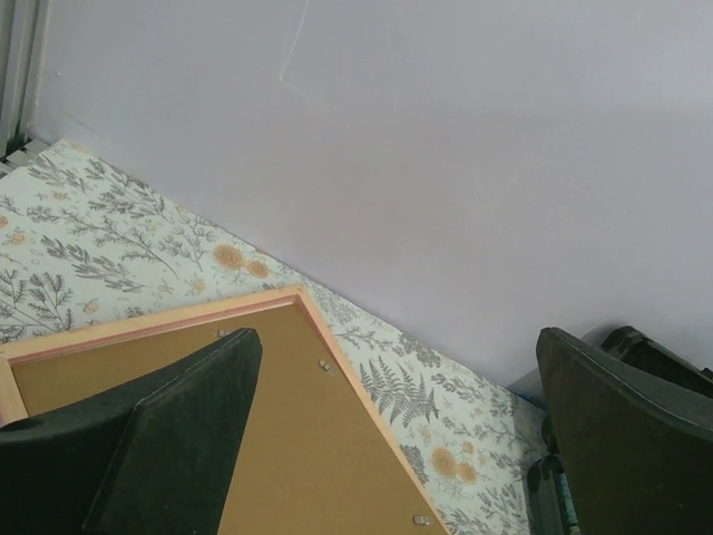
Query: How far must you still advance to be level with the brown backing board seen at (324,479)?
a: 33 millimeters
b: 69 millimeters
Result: b
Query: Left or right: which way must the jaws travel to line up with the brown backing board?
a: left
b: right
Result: a
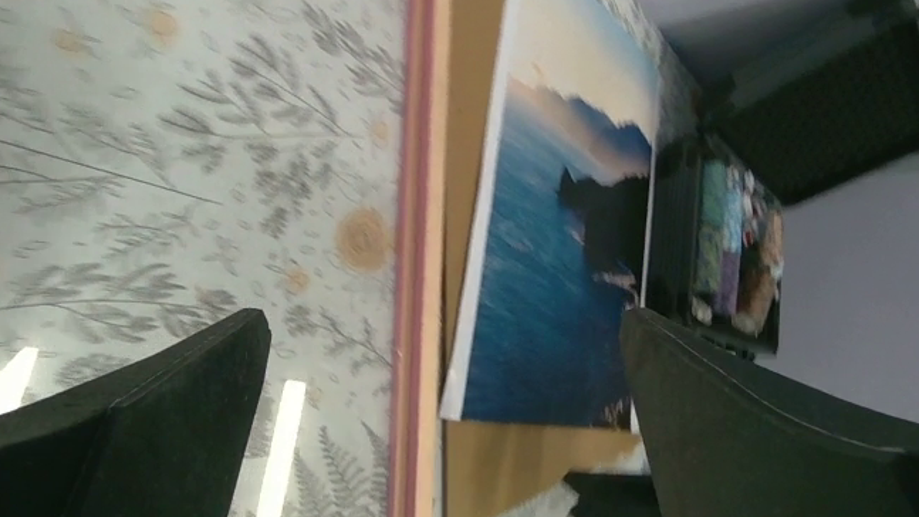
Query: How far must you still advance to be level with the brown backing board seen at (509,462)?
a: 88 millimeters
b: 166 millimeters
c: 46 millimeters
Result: a
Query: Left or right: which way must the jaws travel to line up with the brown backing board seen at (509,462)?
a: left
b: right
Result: b
